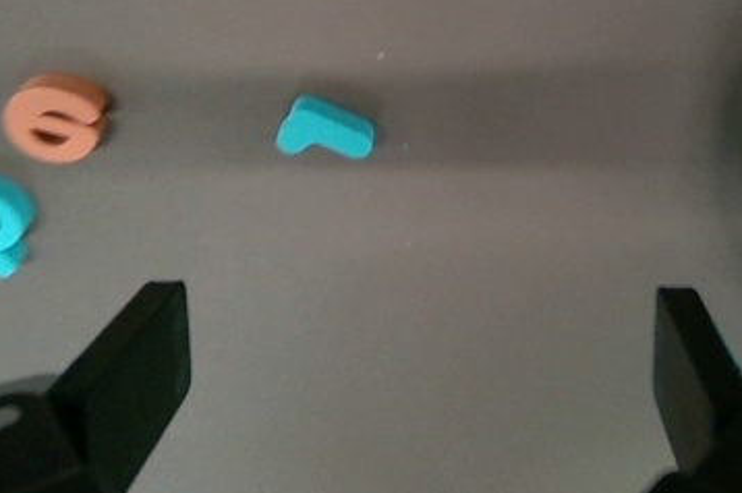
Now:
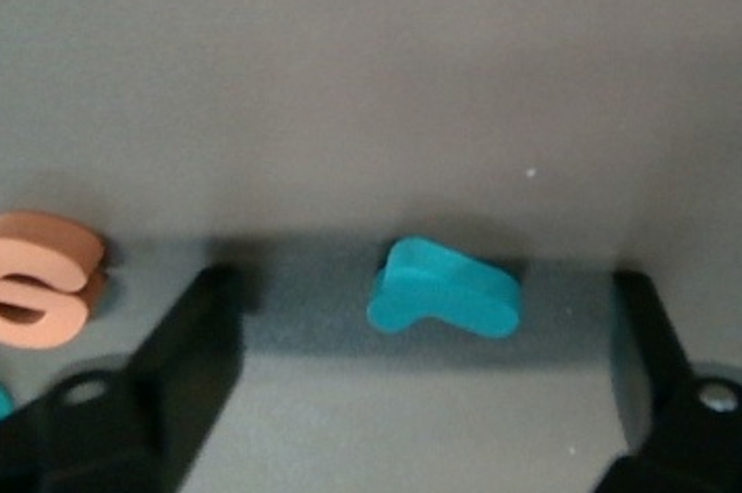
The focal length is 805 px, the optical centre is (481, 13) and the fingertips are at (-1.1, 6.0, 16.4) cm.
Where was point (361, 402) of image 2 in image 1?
[271, 203]
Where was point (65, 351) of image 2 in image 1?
[77, 166]
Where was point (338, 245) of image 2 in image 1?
[261, 96]
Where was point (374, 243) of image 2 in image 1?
[283, 97]
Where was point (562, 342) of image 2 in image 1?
[400, 164]
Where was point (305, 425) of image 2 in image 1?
[232, 219]
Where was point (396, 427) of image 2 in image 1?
[293, 221]
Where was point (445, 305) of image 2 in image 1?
[326, 137]
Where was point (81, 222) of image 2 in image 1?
[96, 81]
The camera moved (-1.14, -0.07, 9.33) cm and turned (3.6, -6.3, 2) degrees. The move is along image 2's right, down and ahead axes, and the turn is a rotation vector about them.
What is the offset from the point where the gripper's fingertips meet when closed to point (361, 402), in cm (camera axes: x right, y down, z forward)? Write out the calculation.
Same point in image 1: (271, 203)
Lens distortion: small
Corrected for the turn = (271, 203) rotated by (-3.6, 6.3, -2) degrees = (368, 258)
Parallax in y = 258 - 402 = -144 px
Pixels from centre = 258 - 13 = 245 px
Depth = (focal length * move down - pixels from centre * move ahead) / parallax = (805 * (-0.07) - 245 * 9.33) / (-144) = (-56.35 - 2285.85) / (-144) = -2342.2 / (-144) = 16.3 cm
Right of the camera = (x - centre x) * depth / focal length = (361 - 481) * 16.3 / 805 = -2.4 cm
Down from the camera = (y - centre y) * depth / focal length = (402 - 13) * 16.3 / 805 = 7.9 cm
From the fingertips = (right, down, depth) - fingertips = (-2.4, 7.9, 16.3) - (-1.1, 6.0, 16.4) = (-1.3, 1.9, -0.1) cm
Between the fingers? no
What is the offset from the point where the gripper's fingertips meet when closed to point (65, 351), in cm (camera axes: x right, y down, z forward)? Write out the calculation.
Same point in image 1: (77, 166)
Lens distortion: small
Corrected for the turn = (77, 166) rotated by (-3.6, 6.3, -2) degrees = (184, 223)
Parallax in y = 223 - 351 = -128 px
Pixels from centre = 223 - 13 = 210 px
Depth = (focal length * move down - pixels from centre * move ahead) / parallax = (805 * (-0.07) - 210 * 9.33) / (-128) = (-56.35 - 1959.3) / (-128) = -2015.65 / (-128) = 15.7 cm
Right of the camera = (x - centre x) * depth / focal length = (65 - 481) * 15.7 / 805 = -8.1 cm
Down from the camera = (y - centre y) * depth / focal length = (351 - 13) * 15.7 / 805 = 6.6 cm
From the fingertips = (right, down, depth) - fingertips = (-8.1, 6.6, 15.7) - (-1.1, 6.0, 16.4) = (-7.0, 0.6, -0.7) cm
Between the fingers? no
